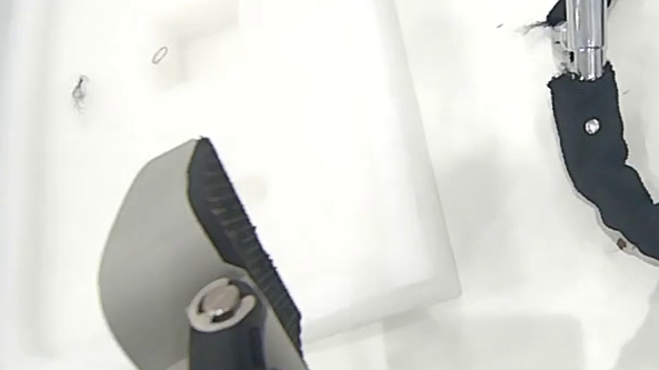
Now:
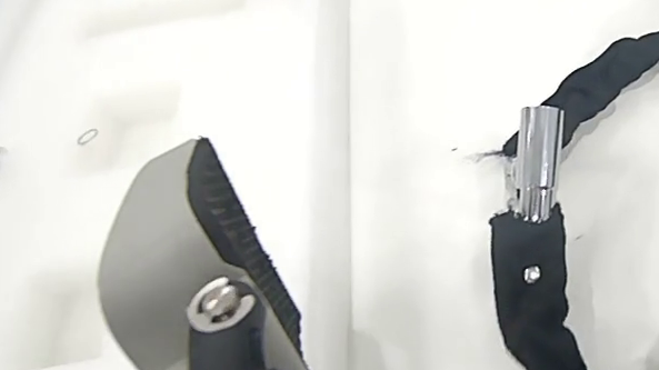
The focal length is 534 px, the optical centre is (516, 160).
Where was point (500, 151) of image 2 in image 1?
[544, 22]
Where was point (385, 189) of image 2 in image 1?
[442, 69]
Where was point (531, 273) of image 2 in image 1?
[591, 126]
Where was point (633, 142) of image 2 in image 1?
out of view
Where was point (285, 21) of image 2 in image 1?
out of view
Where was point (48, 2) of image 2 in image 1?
out of view
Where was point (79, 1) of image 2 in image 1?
out of view
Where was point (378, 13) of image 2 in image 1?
out of view
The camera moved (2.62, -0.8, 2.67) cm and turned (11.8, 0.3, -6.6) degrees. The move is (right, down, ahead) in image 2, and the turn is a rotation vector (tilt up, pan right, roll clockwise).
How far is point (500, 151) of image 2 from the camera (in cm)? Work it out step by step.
Same point in image 1: (544, 22)
Lens distortion: small
Corrected for the turn = (544, 22) rotated by (-11.8, -0.3, 6.6) degrees = (549, 139)
Parallax in x = 549 - 500 = 49 px
Pixels from centre = 549 - 516 = 33 px
Depth = (focal length * move right - pixels from centre * move ahead) / parallax = (534 * 2.62 - 33 * 2.67) / 49 = (1399.08 - 88.11) / 49 = 1310.97 / 49 = 26.8 cm
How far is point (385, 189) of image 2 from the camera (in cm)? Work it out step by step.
Same point in image 1: (442, 69)
Lens distortion: small
Corrected for the turn = (442, 69) rotated by (-11.8, -0.3, 6.6) degrees = (445, 172)
Parallax in x = 445 - 385 = 60 px
Pixels from centre = 445 - 516 = -71 px
Depth = (focal length * move right - pixels from centre * move ahead) / parallax = (534 * 2.62 - (-71) * 2.67) / 60 = (1399.08 - (-189.57)) / 60 = 1588.65 / 60 = 26.5 cm
